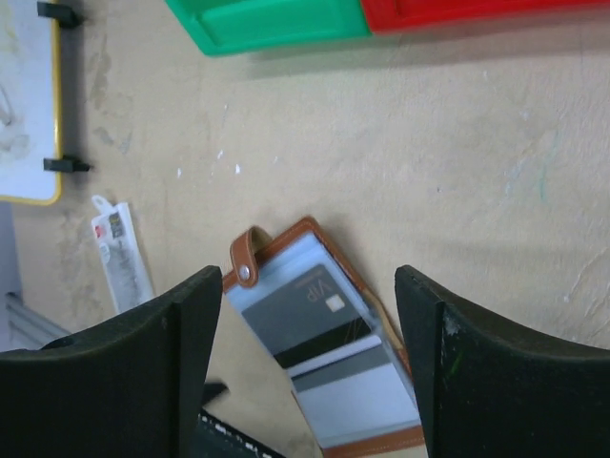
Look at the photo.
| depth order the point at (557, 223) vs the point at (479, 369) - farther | point at (557, 223) |
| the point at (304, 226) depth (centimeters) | 23.2 |
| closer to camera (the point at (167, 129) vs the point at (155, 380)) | point at (155, 380) |
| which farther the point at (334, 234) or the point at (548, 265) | point at (334, 234) |
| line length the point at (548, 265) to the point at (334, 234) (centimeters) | 12.1 |
